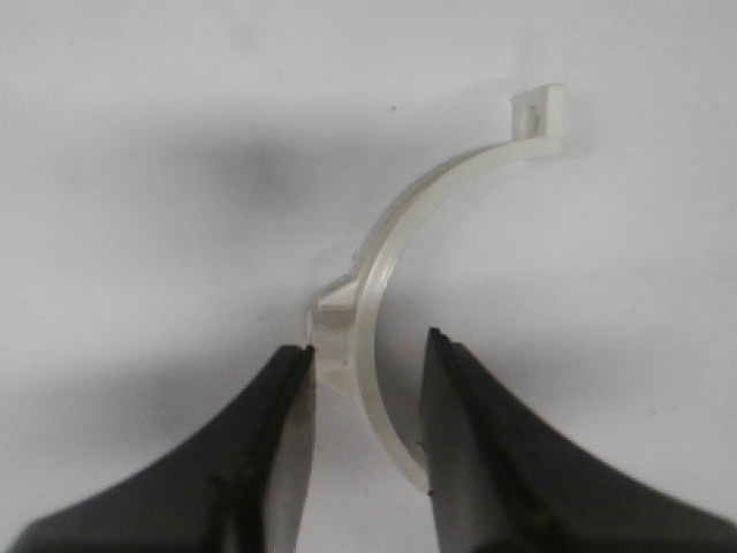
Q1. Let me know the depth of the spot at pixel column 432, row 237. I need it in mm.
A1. 184 mm or so.

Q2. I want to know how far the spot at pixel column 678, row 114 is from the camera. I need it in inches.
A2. That's 7.9 in.

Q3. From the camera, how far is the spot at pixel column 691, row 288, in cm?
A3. About 20.7 cm.

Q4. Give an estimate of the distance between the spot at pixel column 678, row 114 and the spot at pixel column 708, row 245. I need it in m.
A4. About 0.049 m.

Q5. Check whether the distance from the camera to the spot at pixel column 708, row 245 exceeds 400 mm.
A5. no

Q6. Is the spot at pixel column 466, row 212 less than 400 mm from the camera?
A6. yes

